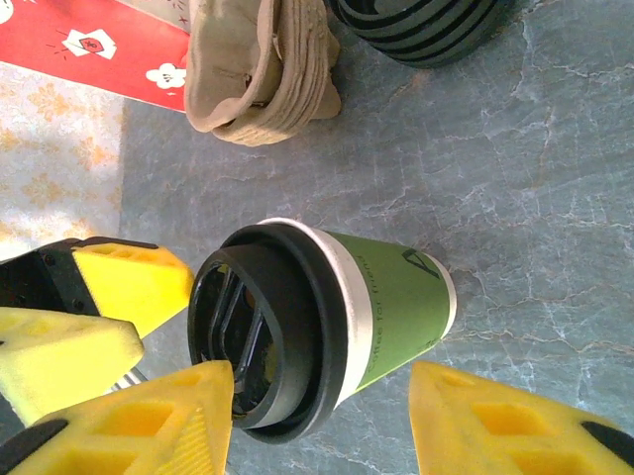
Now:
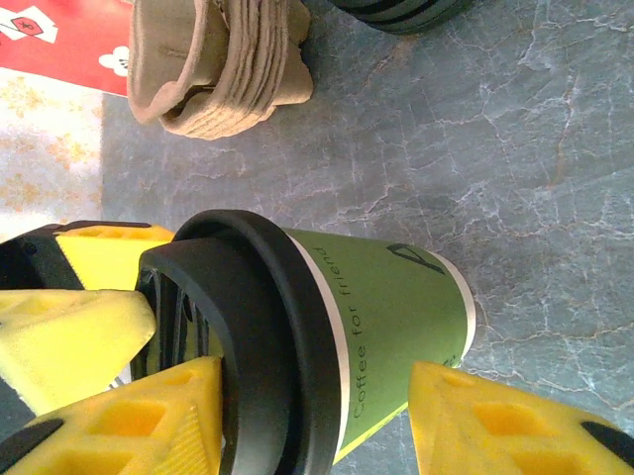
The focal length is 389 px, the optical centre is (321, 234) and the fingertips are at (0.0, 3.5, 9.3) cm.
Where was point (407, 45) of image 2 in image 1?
[423, 75]
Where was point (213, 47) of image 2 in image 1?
[270, 73]
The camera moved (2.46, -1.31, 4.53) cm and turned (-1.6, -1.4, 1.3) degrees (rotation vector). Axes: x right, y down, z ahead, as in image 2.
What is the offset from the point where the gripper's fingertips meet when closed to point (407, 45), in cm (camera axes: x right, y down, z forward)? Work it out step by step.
Same point in image 1: (423, 75)
Lens distortion: small
Corrected for the turn = (423, 75) rotated by (1.6, 1.4, -1.3) degrees = (431, 59)
Shift in x = 431 - 407 = 24 px
Pixels from centre = 431 - 321 = 110 px
Depth = (focal length × move right - pixels from centre × move ahead) / shift = (389 × 2.46 - 110 × 4.53) / 24 = (956.94 - 498.3) / 24 = 458.64 / 24 = 19.1 cm
Right of the camera = (x - centre x) × depth / focal length = (407 - 321) × 19.1 / 389 = 4.2 cm
Down from the camera = (y - centre y) × depth / focal length = (45 - 234) × 19.1 / 389 = -9.3 cm
Offset = (right, down, depth) - fingertips = (4.2, -9.3, 19.1) - (0.0, 3.5, 9.3) = (4.2, -12.8, 9.8) cm
Between the fingers? no
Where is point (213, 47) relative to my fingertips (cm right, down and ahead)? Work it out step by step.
Same point in image 1: (270, 73)
Lens distortion: small
Corrected for the turn = (270, 73) rotated by (1.6, 1.4, -1.3) degrees = (275, 62)
Shift in x = 275 - 213 = 62 px
Pixels from centre = 275 - 321 = -46 px
Depth = (focal length × move right - pixels from centre × move ahead) / shift = (389 × 2.46 - (-46) × 4.53) / 62 = (956.94 - (-208.38)) / 62 = 1165.32 / 62 = 18.8 cm
Right of the camera = (x - centre x) × depth / focal length = (213 - 321) × 18.8 / 389 = -5.2 cm
Down from the camera = (y - centre y) × depth / focal length = (47 - 234) × 18.8 / 389 = -9.0 cm
Offset = (right, down, depth) - fingertips = (-5.2, -9.0, 18.8) - (0.0, 3.5, 9.3) = (-5.2, -12.5, 9.5) cm
Between the fingers? no
